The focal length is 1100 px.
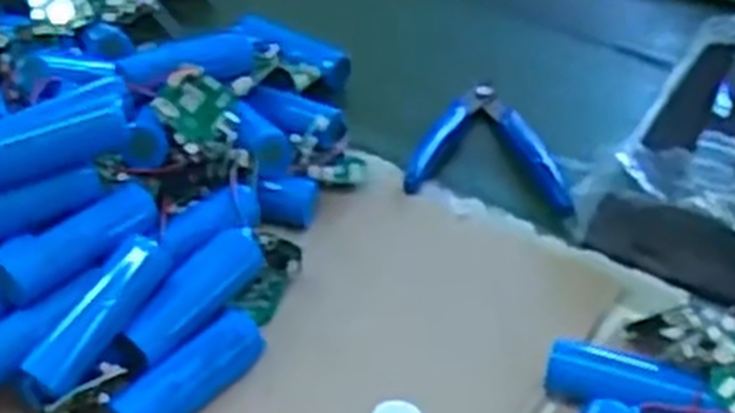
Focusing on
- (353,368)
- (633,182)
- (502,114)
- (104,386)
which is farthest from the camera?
(502,114)

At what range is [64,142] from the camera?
0.460 metres

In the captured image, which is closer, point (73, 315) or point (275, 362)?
point (73, 315)

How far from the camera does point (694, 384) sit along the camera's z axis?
43.7cm

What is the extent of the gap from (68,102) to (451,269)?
0.620 ft

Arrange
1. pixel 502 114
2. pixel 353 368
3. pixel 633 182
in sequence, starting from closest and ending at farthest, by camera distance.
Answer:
1. pixel 353 368
2. pixel 633 182
3. pixel 502 114

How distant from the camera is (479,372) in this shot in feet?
1.527

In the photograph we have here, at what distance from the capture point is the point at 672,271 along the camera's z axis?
52.9 centimetres

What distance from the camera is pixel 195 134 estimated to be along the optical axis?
48.5 centimetres

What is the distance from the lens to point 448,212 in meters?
0.541

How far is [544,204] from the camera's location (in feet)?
1.887

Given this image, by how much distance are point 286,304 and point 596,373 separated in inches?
5.29

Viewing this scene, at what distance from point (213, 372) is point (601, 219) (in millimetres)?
207

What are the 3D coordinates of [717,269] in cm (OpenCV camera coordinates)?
(15.6, 2.9, 52.1)

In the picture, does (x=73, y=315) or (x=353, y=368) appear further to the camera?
(x=353, y=368)

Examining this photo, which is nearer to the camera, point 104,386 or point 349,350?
point 104,386

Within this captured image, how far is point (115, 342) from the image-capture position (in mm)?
431

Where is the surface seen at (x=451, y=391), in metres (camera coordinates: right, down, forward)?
(0.034, 0.076, 0.458)

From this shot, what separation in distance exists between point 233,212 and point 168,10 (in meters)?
0.281

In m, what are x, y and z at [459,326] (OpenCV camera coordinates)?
(0.039, 0.052, 0.484)

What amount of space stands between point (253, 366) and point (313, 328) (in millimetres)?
36

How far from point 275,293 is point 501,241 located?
11.0cm

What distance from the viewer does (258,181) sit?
508 millimetres
